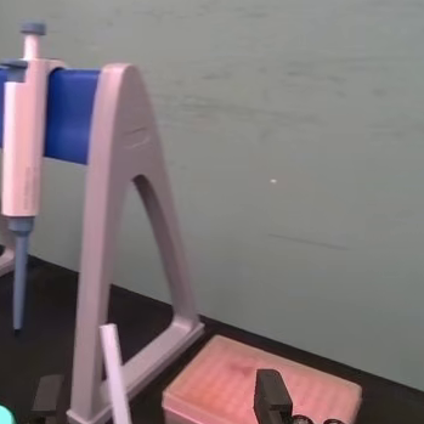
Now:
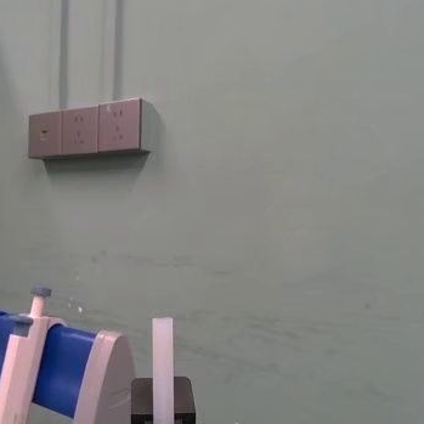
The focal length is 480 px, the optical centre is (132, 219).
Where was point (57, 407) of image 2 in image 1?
[71, 157]
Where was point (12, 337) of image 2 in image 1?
[8, 84]
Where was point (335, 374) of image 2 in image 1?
[383, 116]
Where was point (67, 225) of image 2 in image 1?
out of view
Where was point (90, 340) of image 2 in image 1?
[95, 77]
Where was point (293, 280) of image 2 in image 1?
[340, 10]
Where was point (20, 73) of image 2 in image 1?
out of view
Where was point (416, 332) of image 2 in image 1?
out of view
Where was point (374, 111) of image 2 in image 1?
out of view
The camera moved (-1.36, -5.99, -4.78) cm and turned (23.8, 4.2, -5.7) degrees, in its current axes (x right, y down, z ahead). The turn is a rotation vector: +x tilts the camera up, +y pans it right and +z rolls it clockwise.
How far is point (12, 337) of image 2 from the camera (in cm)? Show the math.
Match in image 1: (8, 84)
Lens distortion: small
Corrected for the turn = (8, 84) rotated by (-23.8, -4.2, 5.7) degrees = (-22, 273)
Shift in y = 273 - 337 = -64 px
Pixels from centre = 273 - 219 = 54 px
Depth = (focal length · move down - pixels from centre · move ahead) / shift = (480 · (-5.99) - 54 · (-4.78)) / (-64) = (-2875.2 - (-258.12)) / (-64) = -2617.08 / (-64) = 40.9 cm
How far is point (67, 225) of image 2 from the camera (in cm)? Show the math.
Match in image 1: out of view, so can't triangulate
Estimated depth ≈ 92.1 cm
